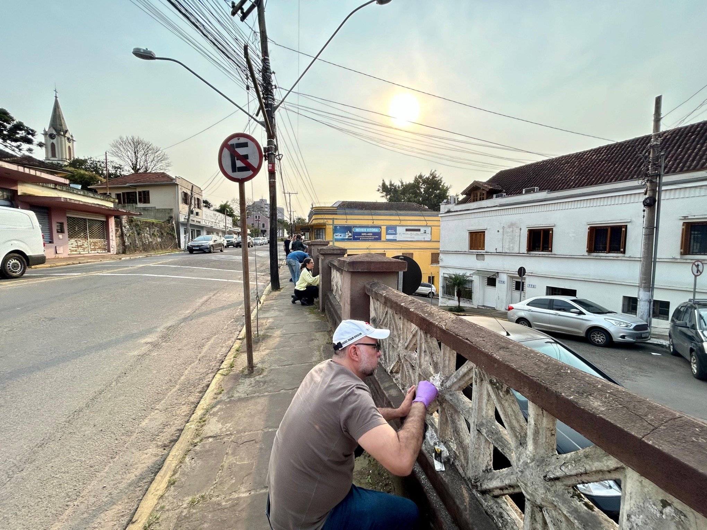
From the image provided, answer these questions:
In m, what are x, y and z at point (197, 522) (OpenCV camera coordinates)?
(-1.00, 1.65, 2.15)

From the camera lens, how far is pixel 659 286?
1424cm

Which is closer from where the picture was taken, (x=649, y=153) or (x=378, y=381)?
(x=378, y=381)

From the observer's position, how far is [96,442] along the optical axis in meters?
3.04

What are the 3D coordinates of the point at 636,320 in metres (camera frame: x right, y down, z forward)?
(9.61, 1.90, 11.42)

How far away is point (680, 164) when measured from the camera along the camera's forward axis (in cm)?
1412

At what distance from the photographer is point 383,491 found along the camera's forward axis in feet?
7.77

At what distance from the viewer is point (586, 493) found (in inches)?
86.4

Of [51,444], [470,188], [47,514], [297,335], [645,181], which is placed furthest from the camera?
[470,188]

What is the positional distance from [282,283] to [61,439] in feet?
34.1

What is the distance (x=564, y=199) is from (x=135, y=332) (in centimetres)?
1933

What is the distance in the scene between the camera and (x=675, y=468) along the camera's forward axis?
73 centimetres

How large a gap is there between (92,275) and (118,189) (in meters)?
33.2

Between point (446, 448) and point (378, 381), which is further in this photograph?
point (378, 381)

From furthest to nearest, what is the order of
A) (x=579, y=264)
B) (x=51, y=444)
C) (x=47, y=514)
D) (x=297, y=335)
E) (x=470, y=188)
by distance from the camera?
1. (x=470, y=188)
2. (x=579, y=264)
3. (x=297, y=335)
4. (x=51, y=444)
5. (x=47, y=514)

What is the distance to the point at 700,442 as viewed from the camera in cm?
77

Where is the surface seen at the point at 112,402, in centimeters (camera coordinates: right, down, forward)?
(-264, 151, 369)

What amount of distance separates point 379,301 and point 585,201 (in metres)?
17.8

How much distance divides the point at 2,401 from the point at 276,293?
7185 mm

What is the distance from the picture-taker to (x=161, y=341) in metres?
5.61

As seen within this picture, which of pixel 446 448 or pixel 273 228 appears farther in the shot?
pixel 273 228

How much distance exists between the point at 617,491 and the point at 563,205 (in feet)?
60.6

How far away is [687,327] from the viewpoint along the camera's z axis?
8.87 meters
